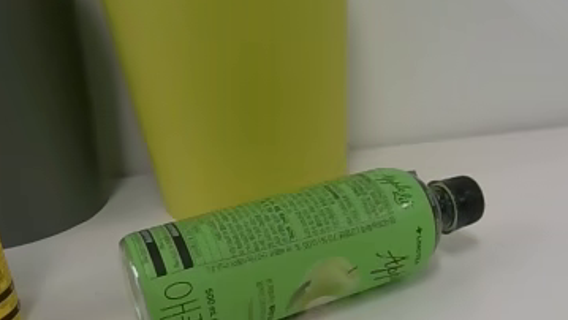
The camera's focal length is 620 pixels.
Prompt: width of the green plastic bottle?
[A] 6.1 centimeters
[B] 3.1 centimeters
Response: A

Prompt: Which is closer to where the photo was taken from, the green plastic bottle or the light green bin?
[A] the green plastic bottle
[B] the light green bin
Response: A

Prompt: How far is it from the green plastic bottle near (296,257) over to the light green bin near (230,37)?
[A] 18.2 centimeters
[B] 27.2 centimeters
Response: A

